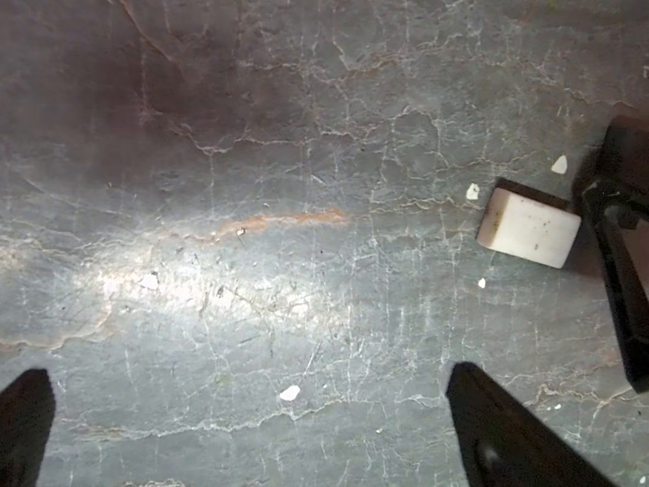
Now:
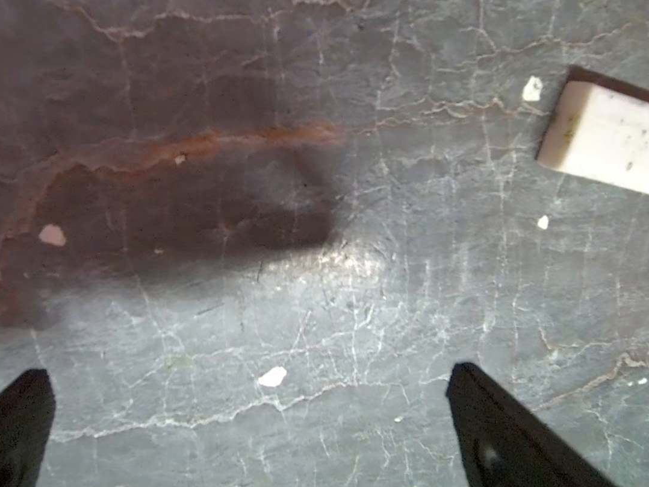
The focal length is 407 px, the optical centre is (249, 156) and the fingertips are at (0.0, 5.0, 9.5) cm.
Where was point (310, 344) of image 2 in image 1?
[318, 368]
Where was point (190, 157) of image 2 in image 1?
[247, 231]
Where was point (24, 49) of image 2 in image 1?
[150, 158]
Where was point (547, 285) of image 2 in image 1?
[486, 329]
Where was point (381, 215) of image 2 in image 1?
[371, 274]
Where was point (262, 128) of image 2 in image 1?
[296, 212]
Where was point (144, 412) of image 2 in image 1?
[195, 417]
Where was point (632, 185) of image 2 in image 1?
[539, 260]
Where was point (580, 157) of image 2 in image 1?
[503, 240]
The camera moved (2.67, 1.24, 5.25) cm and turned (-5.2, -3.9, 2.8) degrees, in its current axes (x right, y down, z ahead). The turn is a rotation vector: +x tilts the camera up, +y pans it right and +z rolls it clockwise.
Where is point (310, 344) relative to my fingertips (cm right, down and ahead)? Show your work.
Match in image 1: (318, 368)
Lens distortion: small
Corrected for the turn = (318, 368) rotated by (5.2, 3.9, -2.8) degrees = (353, 322)
Shift in x = 353 − 310 = 43 px
Pixels from centre = 353 − 249 = 104 px
Depth = (focal length × move right − pixels from centre × move ahead) ÷ shift = (407 × 2.67 − 104 × 5.25) ÷ 43 = (1086.69 − 546) ÷ 43 = 540.69 ÷ 43 = 12.6 cm
Right of the camera ≈ 1.9 cm
Down from the camera ≈ 5.5 cm
Offset = (right, down, depth) − fingertips = (1.9, 5.5, 12.6) − (0.0, 5.0, 9.5) = (1.9, 0.5, 3.1) cm
Between the fingers? no
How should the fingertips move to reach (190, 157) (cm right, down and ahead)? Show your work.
Match in image 1: (247, 231)
Lens distortion: small
Corrected for the turn = (247, 231) rotated by (5.2, 3.9, -2.8) degrees = (277, 193)
Shift in x = 277 − 190 = 87 px
Pixels from centre = 277 − 249 = 28 px
Depth = (focal length × move right − pixels from centre × move ahead) ÷ shift = (407 × 2.67 − 28 × 5.25) ÷ 87 = (1086.69 − 147) ÷ 87 = 939.69 ÷ 87 = 10.8 cm
Right of the camera = (x − centre x) × depth ÷ focal length = (190 − 249) × 10.8 ÷ 407 = -1.6 cm
Down from the camera = (y − centre y) × depth ÷ focal length = (157 − 156) × 10.8 ÷ 407 = 0.0 cm
Offset = (right, down, depth) − fingertips = (-1.6, 0.0, 10.8) − (0.0, 5.0, 9.5) = (-1.6, -5.0, 1.3) cm
Between the fingers? no
